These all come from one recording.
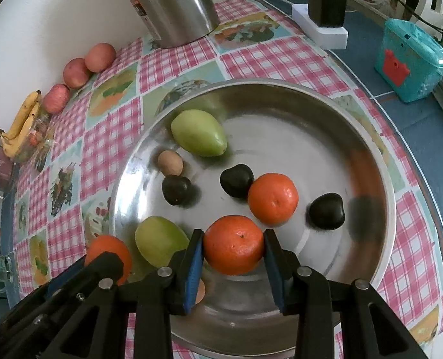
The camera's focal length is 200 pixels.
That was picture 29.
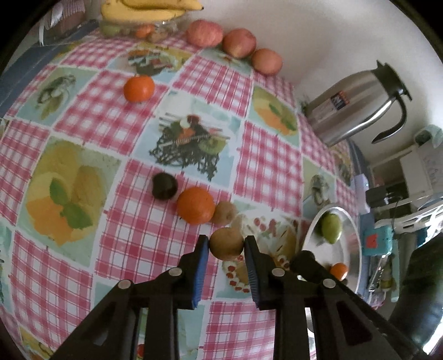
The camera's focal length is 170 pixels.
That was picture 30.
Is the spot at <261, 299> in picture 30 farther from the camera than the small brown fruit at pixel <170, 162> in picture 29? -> Nope
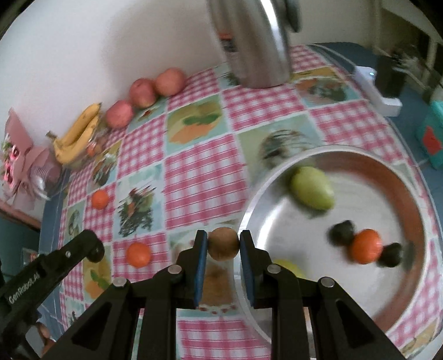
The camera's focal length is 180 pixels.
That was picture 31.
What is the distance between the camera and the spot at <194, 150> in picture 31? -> 26.9 cm
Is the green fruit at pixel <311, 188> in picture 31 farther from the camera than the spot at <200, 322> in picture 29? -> Yep
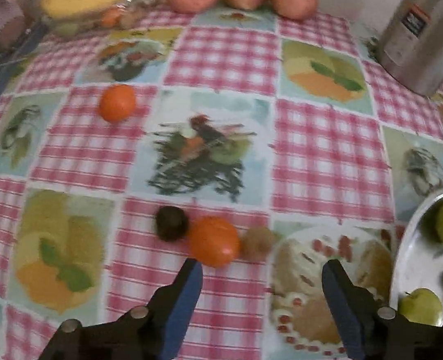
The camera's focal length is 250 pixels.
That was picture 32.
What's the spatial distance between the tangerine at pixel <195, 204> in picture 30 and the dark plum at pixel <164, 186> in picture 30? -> 3.4 cm
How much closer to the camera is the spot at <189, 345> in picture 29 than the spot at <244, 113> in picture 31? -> 16.7 cm
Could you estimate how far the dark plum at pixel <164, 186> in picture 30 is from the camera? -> 14.6 cm
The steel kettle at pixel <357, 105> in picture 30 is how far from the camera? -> 22.8 cm
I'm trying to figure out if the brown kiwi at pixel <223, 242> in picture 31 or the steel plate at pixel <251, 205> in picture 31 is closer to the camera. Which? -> The brown kiwi
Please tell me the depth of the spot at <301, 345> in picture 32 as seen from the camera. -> 15.0 cm
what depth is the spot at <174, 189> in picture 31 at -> 25.0 cm
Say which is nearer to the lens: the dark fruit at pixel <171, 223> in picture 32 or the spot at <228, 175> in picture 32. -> The dark fruit at pixel <171, 223> in picture 32
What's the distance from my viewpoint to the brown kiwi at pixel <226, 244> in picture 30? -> 11.0 cm
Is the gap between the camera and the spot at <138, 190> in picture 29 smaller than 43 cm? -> Yep
